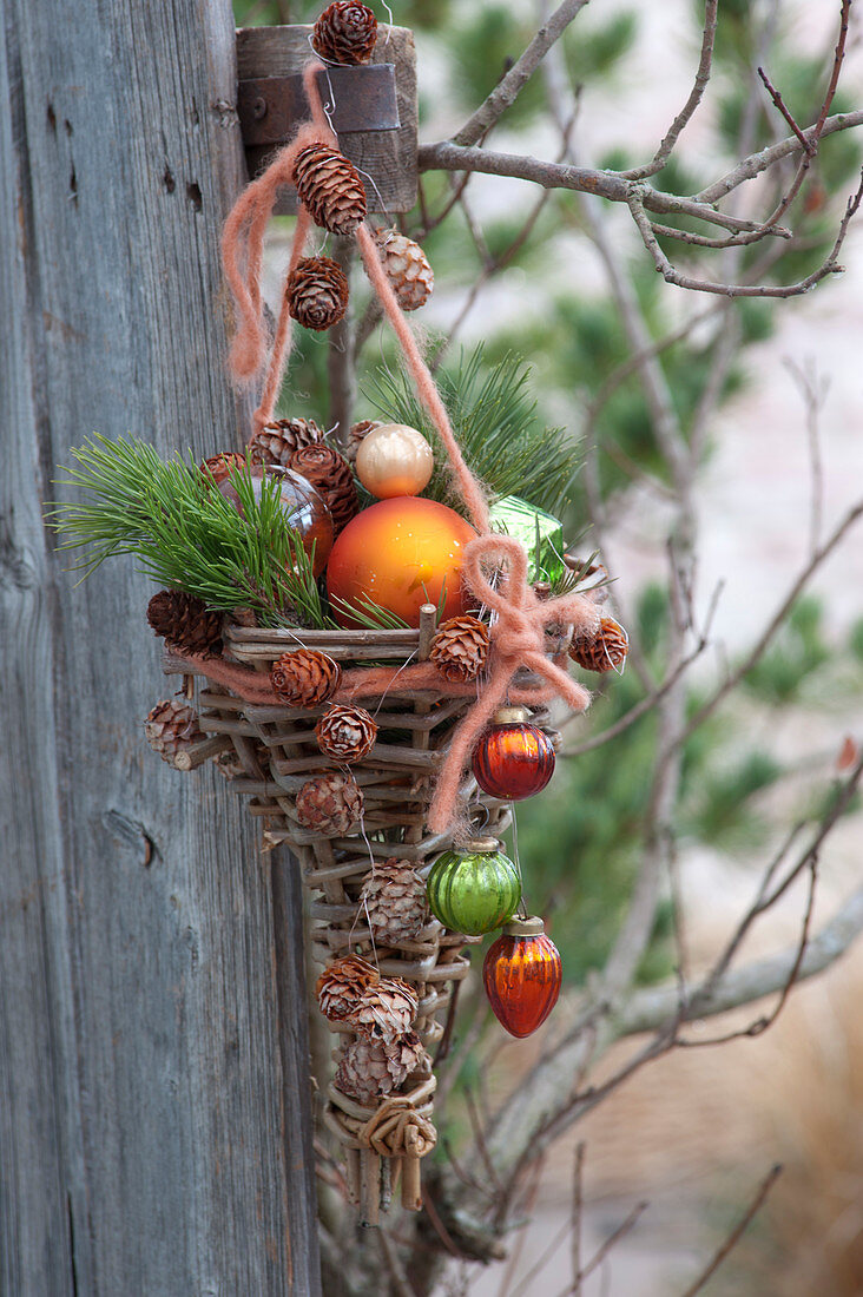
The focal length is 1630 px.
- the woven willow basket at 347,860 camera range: 72.0 centimetres
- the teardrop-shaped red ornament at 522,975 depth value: 70.7 centimetres
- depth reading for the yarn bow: 67.7 centimetres
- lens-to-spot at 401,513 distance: 69.2 centimetres
